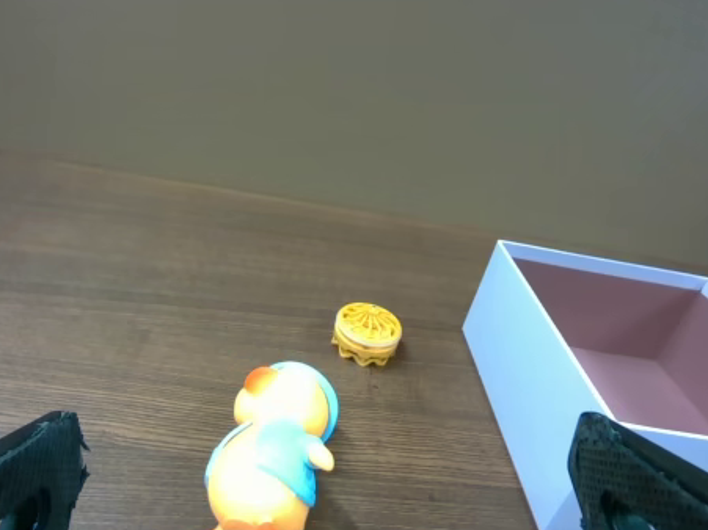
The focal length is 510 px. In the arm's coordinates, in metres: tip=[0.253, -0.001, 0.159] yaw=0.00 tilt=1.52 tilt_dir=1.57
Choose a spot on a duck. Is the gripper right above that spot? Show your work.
Duck: at (267, 458)
Where the gripper would land: below the image
Error right in the image ≈ -0.003 m
Error up in the image ≈ 0.093 m
Image right, in the arm's axes = (cos(yaw), sin(yaw)) = (cos(0.00), sin(0.00)) = (1.000, 0.000)
Image up, in the arm's axes = (-sin(yaw), cos(yaw)) = (0.000, 1.000)
Move = error right * image right + error up * image up = -0.003 * (1.000, 0.000) + 0.093 * (0.000, 1.000) = (-0.003, 0.093) m
Target = tip + move = (0.253, -0.001) + (-0.003, 0.093) = (0.250, 0.092) m
Distance to move = sqrt((-0.003)^2 + 0.093^2) = 0.093 m
Lined up (within 0.02 m)? 0.093 >= 0.02, so no
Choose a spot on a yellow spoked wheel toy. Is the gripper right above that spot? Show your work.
Yellow spoked wheel toy: at (368, 326)
Where the gripper would land: below the image
Error right in the image ≈ 0.060 m
Error up in the image ≈ 0.244 m
Image right, in the arm's axes = (cos(yaw), sin(yaw)) = (cos(0.00), sin(0.00)) = (1.000, 0.000)
Image up, in the arm's axes = (-sin(yaw), cos(yaw)) = (0.000, 1.000)
Move = error right * image right + error up * image up = 0.060 * (1.000, 0.000) + 0.244 * (0.000, 1.000) = (0.060, 0.244) m
Target = tip + move = (0.253, -0.001) + (0.060, 0.244) = (0.313, 0.243) m
Distance to move = sqrt(0.060^2 + 0.244^2) = 0.251 m
Lined up (within 0.02 m)? 0.251 >= 0.02, so no
